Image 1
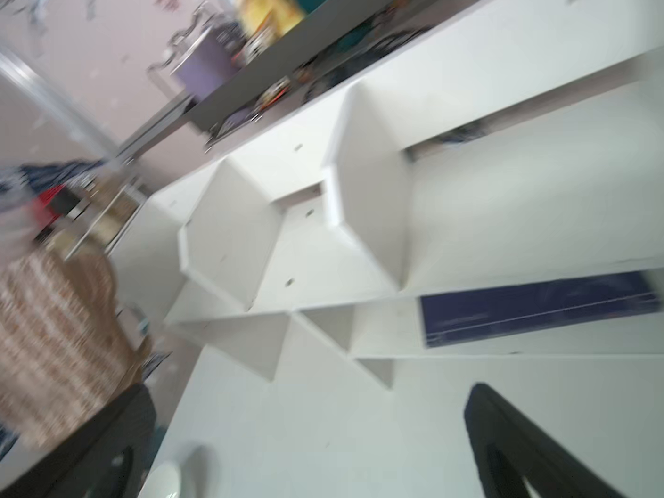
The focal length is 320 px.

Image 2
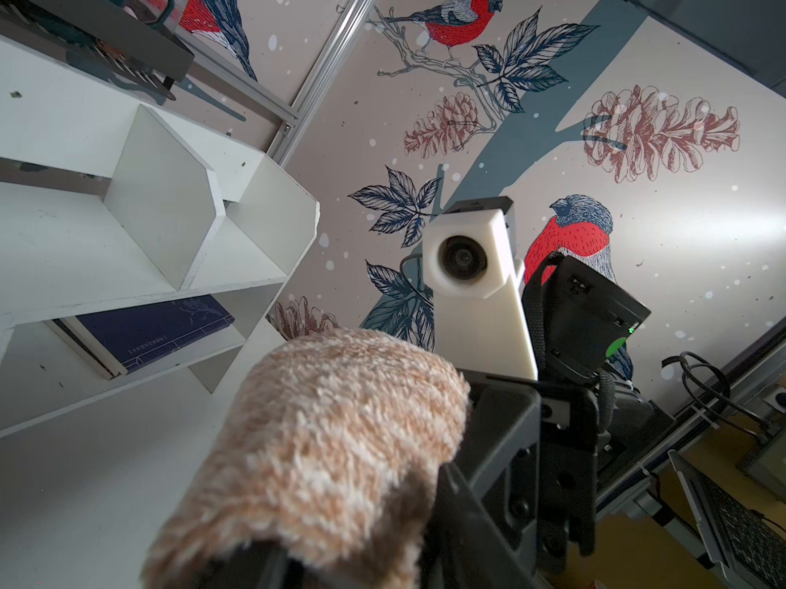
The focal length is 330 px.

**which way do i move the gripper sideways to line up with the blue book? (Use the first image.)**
right

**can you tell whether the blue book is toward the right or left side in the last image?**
left

